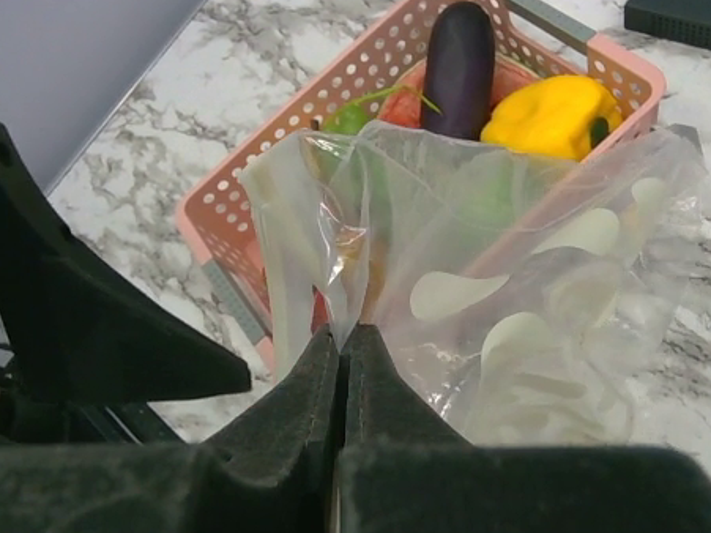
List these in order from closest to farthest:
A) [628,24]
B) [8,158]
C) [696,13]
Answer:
[8,158]
[696,13]
[628,24]

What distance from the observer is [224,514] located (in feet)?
0.140

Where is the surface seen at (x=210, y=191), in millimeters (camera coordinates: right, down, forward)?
(-111, -58, 477)

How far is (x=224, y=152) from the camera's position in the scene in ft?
1.962

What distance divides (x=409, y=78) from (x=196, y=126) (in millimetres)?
247

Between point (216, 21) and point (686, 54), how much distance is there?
1.578 ft

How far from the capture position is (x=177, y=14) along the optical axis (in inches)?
29.72

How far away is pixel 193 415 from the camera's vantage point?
49.4 centimetres

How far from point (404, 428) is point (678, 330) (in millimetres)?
353

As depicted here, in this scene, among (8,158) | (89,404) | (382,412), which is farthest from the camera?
(89,404)

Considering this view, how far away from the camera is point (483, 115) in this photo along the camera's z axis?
1.450ft

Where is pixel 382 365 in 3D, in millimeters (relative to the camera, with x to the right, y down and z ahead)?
(5, 18, 113)

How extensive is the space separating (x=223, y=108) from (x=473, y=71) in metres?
0.289

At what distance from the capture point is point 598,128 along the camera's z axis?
38.7cm

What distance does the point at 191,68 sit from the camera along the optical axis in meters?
0.669

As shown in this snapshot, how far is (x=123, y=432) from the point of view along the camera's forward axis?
0.504m

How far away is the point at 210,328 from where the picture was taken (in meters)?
0.521

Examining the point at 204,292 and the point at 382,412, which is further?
the point at 204,292

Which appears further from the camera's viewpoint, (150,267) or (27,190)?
(150,267)

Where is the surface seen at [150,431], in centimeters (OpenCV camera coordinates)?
(-16.4, 13.2, 50.1)

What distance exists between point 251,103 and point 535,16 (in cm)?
29.9

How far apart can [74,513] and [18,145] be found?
766mm

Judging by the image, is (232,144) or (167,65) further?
(167,65)
